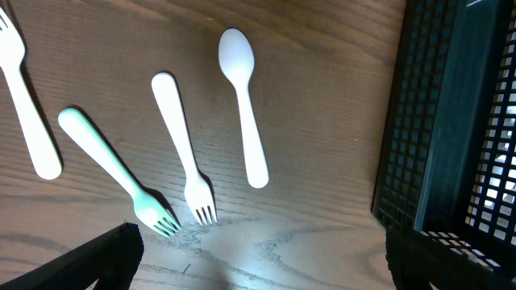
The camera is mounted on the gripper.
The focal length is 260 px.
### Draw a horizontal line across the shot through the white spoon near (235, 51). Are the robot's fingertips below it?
yes

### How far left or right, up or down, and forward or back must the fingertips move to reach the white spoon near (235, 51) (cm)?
left 2.3 centimeters; up 4.2 centimeters; forward 19.6 centimeters

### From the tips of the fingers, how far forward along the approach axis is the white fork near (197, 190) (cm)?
roughly 15.1 centimeters

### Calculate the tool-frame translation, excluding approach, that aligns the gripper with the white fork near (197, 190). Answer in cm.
left 6.4 centimeters; down 8.8 centimeters

